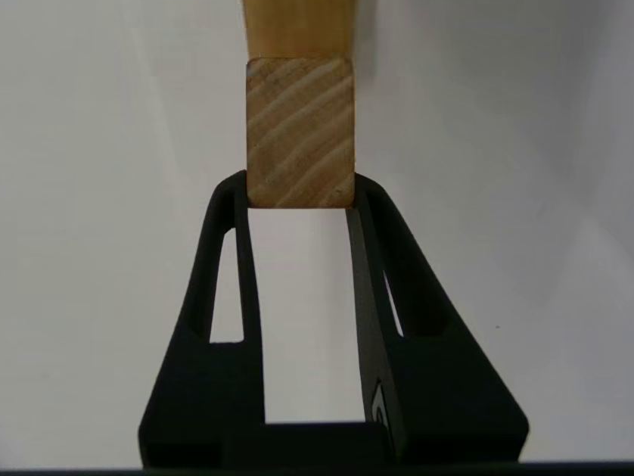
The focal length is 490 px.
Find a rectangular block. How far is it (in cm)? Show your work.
Location: (298, 87)
Endpoints: (300, 58), (300, 207)
Apparent span = 207 - 58 = 149 px
Actual span ≈ 3.3 cm
Depth = focal length * actual span / apparent span = 490 * 3.3 / 149 = 10.9 cm
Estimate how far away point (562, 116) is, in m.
0.179
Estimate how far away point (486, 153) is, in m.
0.194
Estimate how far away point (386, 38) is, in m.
0.174
